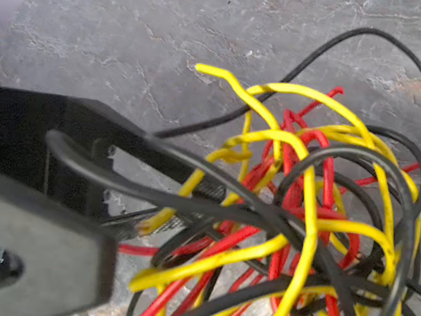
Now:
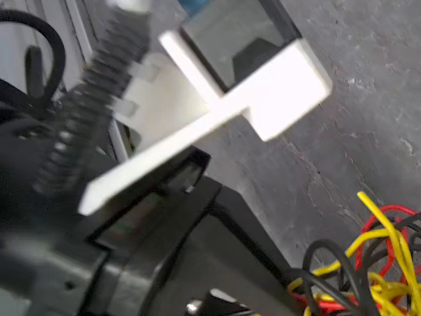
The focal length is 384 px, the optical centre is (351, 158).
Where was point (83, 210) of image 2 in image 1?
out of view
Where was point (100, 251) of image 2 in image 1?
moved
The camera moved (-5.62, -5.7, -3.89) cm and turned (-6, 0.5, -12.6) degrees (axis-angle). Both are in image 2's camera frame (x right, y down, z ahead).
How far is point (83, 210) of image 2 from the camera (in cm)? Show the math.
Match in image 1: out of view, so can't triangulate
Estimated depth ≈ 12.5 cm
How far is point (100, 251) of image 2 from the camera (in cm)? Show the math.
Match in image 1: it moved, so can't triangulate
Estimated depth ≈ 10.9 cm
